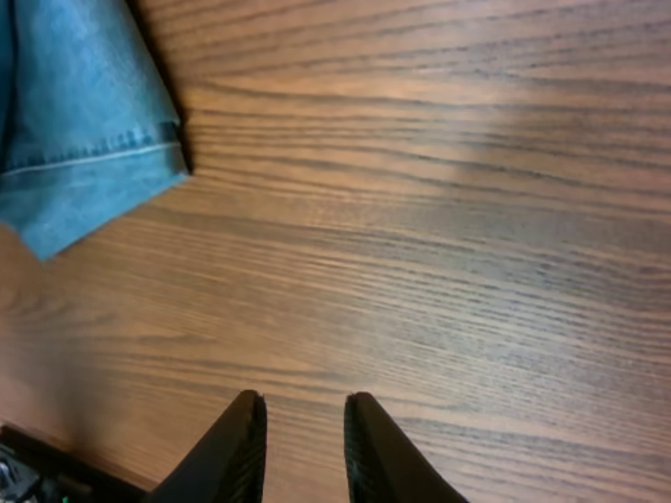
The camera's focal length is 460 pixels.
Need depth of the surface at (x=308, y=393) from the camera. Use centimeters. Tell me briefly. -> Around 28.2 cm.
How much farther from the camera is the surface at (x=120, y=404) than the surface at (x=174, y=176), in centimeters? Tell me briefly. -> 14.2 cm farther.
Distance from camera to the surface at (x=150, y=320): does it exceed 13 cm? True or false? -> True
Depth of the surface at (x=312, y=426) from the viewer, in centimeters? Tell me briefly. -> It's 29.3 cm away.
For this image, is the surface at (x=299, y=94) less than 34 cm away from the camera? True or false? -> True
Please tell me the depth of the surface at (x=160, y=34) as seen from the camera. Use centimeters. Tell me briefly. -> That's 22.0 cm.
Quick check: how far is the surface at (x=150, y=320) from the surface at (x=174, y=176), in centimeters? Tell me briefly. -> About 12.8 cm.
